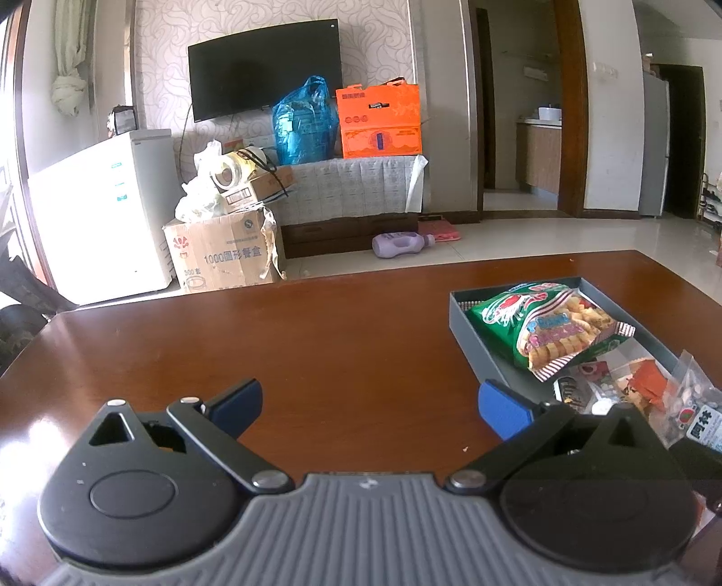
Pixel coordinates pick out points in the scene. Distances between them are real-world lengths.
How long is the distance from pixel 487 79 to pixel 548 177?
1198 millimetres

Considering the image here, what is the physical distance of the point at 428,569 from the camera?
0.134 feet

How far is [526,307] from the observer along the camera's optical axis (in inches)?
10.05

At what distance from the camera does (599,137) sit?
78.58 inches

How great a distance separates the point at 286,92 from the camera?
1633 mm

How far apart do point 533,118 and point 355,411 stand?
3.709 meters

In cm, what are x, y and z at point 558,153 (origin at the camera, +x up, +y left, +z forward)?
(139.5, -174.7, 250.4)

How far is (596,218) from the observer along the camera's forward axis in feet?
7.720

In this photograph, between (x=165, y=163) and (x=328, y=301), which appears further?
(x=165, y=163)

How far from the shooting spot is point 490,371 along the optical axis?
0.249 m

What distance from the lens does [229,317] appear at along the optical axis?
1.351ft

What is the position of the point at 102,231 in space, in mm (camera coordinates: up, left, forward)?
(384, 1380, 1307)

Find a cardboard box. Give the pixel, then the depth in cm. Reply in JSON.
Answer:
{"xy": [221, 253], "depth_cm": 135.1}

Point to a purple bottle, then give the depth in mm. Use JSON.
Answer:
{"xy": [397, 239], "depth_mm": 1700}

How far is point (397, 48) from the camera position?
5.334 feet

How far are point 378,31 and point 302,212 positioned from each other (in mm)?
1274

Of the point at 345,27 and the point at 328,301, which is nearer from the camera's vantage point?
the point at 328,301

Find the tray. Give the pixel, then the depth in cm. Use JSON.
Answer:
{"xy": [460, 311], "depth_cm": 31.1}

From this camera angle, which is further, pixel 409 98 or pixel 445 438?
pixel 409 98

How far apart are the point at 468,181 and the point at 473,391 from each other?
2.115 m

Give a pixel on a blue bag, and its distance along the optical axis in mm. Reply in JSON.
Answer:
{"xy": [303, 122], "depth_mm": 1504}

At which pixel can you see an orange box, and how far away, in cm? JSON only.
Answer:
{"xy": [379, 122], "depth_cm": 150.3}

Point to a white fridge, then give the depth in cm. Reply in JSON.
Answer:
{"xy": [104, 212], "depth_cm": 126.5}
